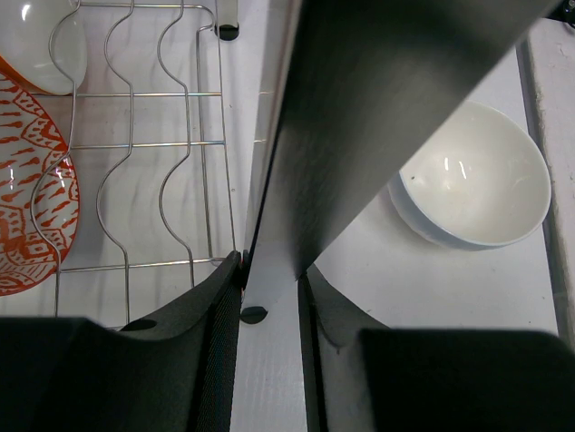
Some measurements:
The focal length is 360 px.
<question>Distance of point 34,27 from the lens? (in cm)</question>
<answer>Point 34,27 appears at a camera distance of 30.1cm.</answer>
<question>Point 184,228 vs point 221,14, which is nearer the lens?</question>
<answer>The nearer to the camera, of point 184,228 and point 221,14, is point 184,228.</answer>
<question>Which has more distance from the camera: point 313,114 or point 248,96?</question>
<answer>Between point 248,96 and point 313,114, the one lying at greater depth is point 248,96.</answer>
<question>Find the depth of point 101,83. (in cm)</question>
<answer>From where the picture was taken, point 101,83 is about 29.9cm away.</answer>
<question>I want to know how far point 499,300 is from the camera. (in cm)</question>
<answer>Point 499,300 lies at roughly 29.1cm from the camera.</answer>
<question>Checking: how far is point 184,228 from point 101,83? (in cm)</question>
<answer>The real-world distance between point 184,228 and point 101,83 is approximately 14.8cm.</answer>
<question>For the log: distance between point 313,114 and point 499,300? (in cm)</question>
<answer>The distance from point 313,114 to point 499,300 is 31.1cm.</answer>
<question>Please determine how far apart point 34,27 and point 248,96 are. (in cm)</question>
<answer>Measured in 3D, the distance from point 34,27 to point 248,96 is 19.1cm.</answer>
